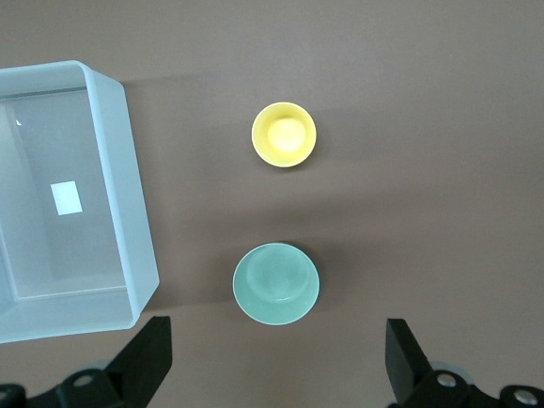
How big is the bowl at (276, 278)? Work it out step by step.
Physical size ≈ 12.4 cm
Edge pixels: (233, 283), (318, 283)
Apparent size = 318 - 233 = 85 px
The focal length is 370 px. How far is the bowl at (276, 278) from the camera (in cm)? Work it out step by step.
Depth = focal length * physical size / apparent size = 370 * 12.4 / 85 = 54.0 cm
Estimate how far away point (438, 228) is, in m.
0.538
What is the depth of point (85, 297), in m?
0.538
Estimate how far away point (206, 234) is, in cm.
53.6
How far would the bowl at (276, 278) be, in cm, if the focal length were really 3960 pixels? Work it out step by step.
Depth = focal length * physical size / apparent size = 3960 * 12.4 / 85 = 577.7 cm
